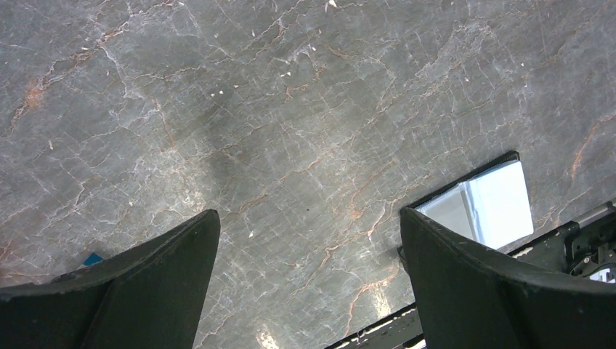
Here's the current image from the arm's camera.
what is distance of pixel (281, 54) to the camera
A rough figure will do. The depth is 27 cm.
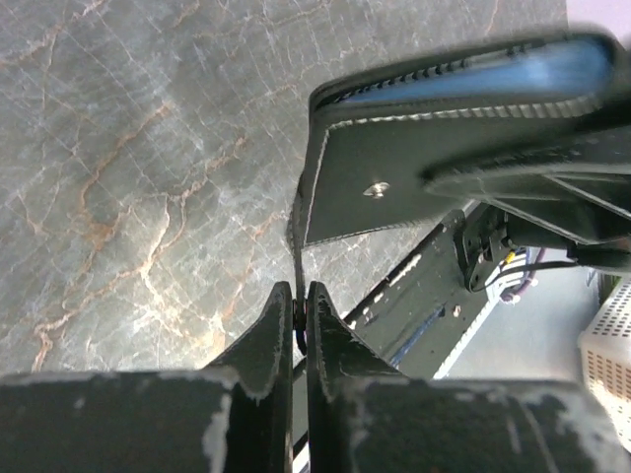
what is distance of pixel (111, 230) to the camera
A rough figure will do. The depth is 19 cm.
